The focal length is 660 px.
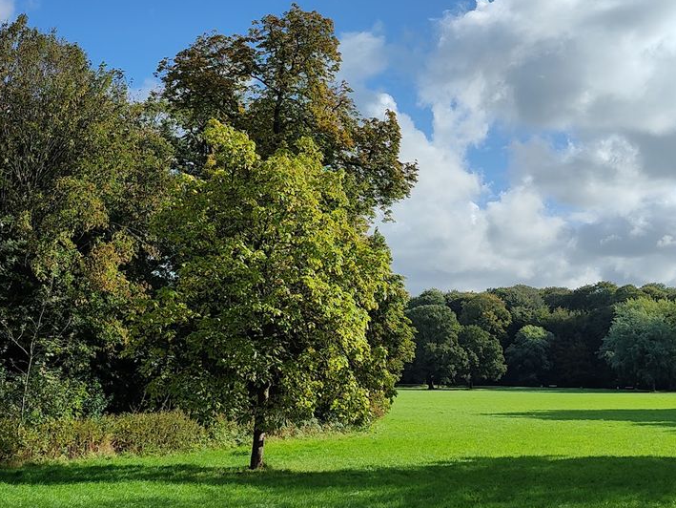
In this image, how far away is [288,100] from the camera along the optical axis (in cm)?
2789

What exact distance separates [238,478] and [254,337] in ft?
13.0

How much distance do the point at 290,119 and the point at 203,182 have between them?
28.1 feet

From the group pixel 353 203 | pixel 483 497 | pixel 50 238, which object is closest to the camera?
pixel 483 497

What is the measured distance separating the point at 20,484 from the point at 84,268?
374 inches

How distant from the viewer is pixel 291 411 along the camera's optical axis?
19801 mm

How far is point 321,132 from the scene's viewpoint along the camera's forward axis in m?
28.0

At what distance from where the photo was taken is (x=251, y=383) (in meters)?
20.0

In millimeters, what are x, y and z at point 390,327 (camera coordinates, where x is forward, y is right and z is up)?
(30228, 2348, -3126)

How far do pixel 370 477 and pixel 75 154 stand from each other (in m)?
17.9

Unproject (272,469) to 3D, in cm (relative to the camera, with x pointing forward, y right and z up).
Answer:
(2169, -204, -657)

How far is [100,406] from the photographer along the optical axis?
26328mm

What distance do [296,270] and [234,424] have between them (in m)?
11.3

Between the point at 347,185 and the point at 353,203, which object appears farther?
the point at 347,185

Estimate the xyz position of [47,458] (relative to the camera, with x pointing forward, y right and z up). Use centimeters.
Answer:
(2243, -931, -641)

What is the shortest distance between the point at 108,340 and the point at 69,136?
8.73 metres

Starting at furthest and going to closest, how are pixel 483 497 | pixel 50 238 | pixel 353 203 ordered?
pixel 50 238 → pixel 353 203 → pixel 483 497

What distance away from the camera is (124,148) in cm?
2847

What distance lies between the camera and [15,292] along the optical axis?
2668 centimetres

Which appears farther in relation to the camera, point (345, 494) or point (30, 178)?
point (30, 178)

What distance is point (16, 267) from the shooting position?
26306 mm

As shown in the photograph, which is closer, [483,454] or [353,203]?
[353,203]

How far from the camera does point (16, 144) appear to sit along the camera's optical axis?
27.4m
